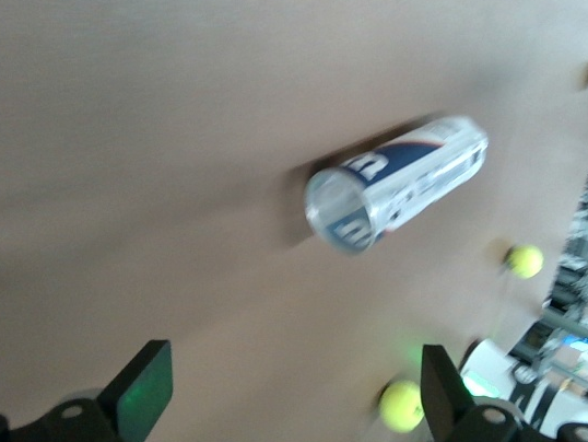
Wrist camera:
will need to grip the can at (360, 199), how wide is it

Probably around 6.9cm.

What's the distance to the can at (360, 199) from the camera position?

The can at (360, 199) sits about 34.0cm away.

